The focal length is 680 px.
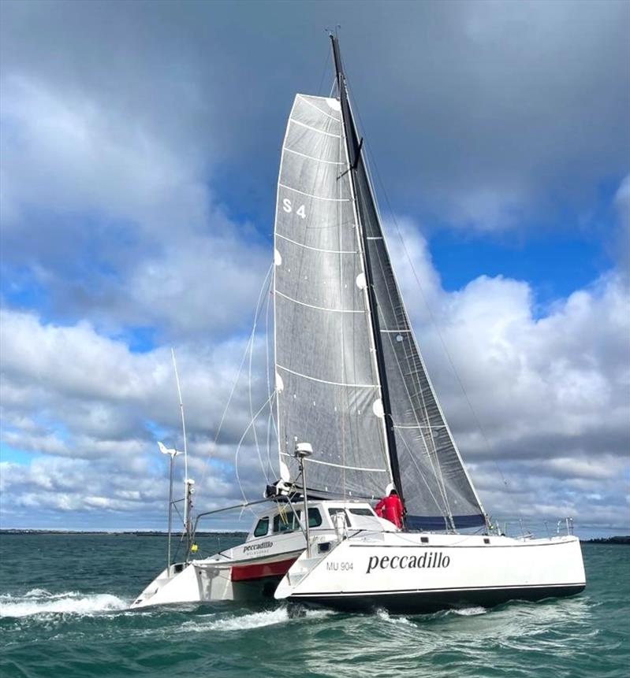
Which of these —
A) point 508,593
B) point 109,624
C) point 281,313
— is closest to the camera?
point 109,624

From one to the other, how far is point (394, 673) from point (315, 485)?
7355 mm

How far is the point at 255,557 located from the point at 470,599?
4889mm

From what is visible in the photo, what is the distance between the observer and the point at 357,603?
13.1 meters

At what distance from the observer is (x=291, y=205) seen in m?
20.5

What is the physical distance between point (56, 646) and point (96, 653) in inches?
35.6

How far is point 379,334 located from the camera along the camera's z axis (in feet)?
65.3

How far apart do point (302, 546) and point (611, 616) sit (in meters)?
7.80

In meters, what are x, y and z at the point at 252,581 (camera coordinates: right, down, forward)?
(-1.46, 5.68, 16.00)

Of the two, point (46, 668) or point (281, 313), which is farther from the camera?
point (281, 313)

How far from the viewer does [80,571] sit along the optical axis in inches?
1227

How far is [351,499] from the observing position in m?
17.2

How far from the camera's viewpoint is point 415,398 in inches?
784

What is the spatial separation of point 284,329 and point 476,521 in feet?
24.3

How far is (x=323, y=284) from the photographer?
19.9 meters

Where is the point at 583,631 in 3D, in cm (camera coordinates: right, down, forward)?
(543, 594, 1384)

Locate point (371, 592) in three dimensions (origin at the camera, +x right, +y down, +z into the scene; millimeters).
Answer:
(1099, 4910, 13224)

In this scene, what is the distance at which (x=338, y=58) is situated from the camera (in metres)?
23.1

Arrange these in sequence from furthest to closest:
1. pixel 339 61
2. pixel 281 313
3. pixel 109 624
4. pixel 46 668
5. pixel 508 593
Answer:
pixel 339 61 → pixel 281 313 → pixel 508 593 → pixel 109 624 → pixel 46 668

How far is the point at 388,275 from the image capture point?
21203mm

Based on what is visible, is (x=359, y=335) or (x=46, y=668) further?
(x=359, y=335)

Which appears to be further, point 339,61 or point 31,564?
point 31,564

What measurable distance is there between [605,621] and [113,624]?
10.8m
